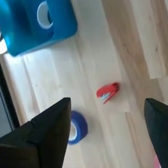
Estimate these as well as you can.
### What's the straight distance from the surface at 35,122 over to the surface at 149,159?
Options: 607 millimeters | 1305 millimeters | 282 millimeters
282 millimeters

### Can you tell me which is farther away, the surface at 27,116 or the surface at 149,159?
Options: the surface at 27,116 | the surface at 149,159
the surface at 27,116

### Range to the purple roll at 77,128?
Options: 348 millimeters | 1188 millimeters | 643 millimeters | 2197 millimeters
348 millimeters

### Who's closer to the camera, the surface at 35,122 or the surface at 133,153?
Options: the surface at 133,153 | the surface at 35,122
the surface at 35,122

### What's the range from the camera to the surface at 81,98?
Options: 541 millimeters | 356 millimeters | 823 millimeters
356 millimeters

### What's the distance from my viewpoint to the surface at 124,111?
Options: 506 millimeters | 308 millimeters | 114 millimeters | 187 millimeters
308 millimeters

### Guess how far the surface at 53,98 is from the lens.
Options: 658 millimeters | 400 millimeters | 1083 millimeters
400 millimeters

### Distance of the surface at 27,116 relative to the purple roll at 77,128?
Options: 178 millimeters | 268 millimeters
178 millimeters

